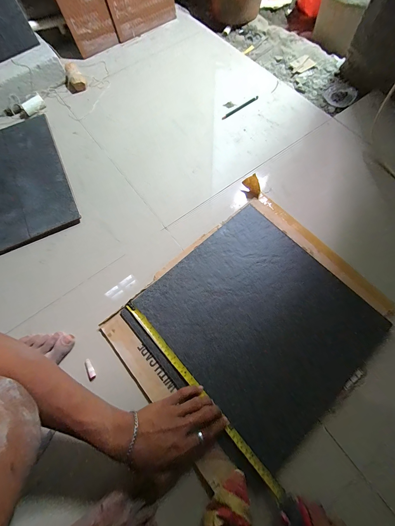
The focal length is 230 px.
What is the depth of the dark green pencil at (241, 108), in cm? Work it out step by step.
Edges: (222, 118), (258, 96)
Real size across the view ≈ 13.1 cm
Apparent size = √((258 - 222)² + (118 - 96)²) = 42 px
Depth = focal length × real size / apparent size = 230 × 13.1 / 42 = 71.7 cm
